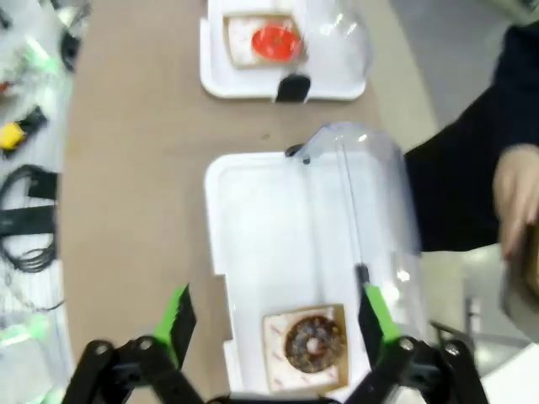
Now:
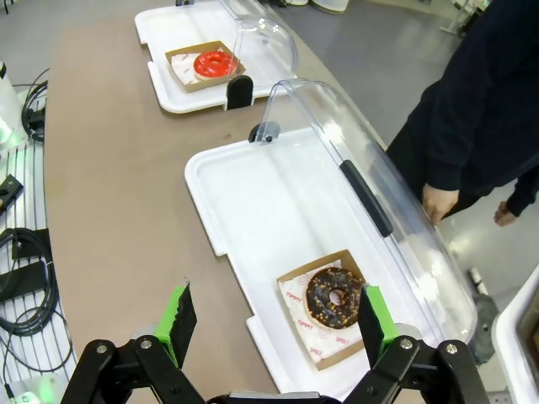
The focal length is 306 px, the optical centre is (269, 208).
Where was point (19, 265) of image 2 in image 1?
[30, 204]
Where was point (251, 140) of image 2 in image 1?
[288, 154]
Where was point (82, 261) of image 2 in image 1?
[86, 238]
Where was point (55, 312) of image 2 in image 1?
[55, 259]
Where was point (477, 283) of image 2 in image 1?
[471, 313]
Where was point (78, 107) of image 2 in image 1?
[115, 57]
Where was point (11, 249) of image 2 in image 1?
[26, 186]
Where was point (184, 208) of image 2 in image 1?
[197, 210]
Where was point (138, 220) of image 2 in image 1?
[148, 211]
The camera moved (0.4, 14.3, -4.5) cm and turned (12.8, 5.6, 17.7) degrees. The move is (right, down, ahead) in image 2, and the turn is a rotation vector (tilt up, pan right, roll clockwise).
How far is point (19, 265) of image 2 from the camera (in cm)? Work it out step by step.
In image 1: (30, 204)
Lens distortion: too large to triangulate
Depth: about 48.2 cm
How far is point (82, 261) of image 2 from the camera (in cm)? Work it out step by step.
In image 1: (86, 238)
Lens distortion: too large to triangulate
Depth: about 40.2 cm
